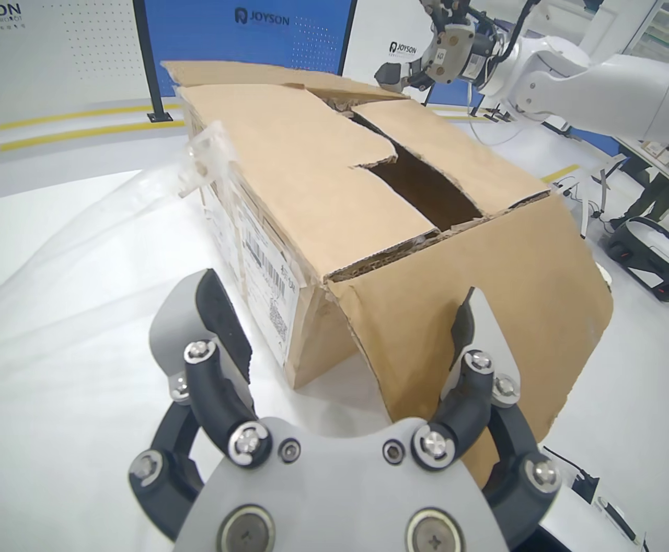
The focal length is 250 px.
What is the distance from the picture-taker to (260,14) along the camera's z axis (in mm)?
1574

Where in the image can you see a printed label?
[266,272]

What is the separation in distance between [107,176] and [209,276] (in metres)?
0.40

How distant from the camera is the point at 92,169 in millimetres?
1204

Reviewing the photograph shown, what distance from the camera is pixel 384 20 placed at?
2035 mm

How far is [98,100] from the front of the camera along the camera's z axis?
141.7 centimetres

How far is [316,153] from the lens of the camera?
180 mm

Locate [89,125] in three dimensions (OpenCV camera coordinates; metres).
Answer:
(-1.520, -0.916, 1.386)

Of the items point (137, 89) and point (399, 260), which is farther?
point (137, 89)

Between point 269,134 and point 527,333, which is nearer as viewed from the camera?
point 527,333

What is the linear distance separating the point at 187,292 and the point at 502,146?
157.81 inches

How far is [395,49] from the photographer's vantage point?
2301 millimetres

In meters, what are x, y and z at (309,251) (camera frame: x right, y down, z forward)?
(-0.014, -0.012, 0.120)

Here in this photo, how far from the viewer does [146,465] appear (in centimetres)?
6.0

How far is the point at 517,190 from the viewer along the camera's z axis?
0.23m

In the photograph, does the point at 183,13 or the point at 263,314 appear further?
the point at 183,13

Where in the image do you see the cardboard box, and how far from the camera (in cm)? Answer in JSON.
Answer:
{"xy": [292, 156], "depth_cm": 17.3}

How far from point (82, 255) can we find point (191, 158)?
22.4 centimetres

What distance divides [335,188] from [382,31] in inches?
115.16
